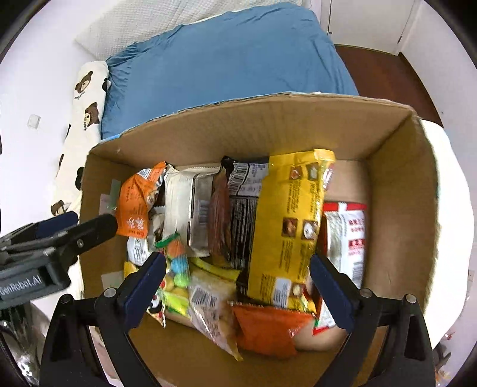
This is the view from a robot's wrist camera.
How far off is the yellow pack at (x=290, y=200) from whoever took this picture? around 0.165 m
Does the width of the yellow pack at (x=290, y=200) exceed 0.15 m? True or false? false
